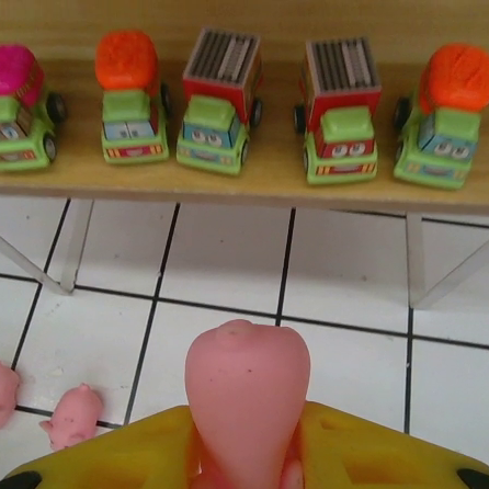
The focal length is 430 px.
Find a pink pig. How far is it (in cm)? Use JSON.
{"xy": [247, 422], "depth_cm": 7.9}
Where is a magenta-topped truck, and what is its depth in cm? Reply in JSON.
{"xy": [11, 93], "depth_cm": 18.5}
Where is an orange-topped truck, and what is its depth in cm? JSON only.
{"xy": [128, 93], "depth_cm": 18.1}
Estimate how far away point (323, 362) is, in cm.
32.4
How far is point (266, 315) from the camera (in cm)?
34.0
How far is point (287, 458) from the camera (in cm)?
8.2
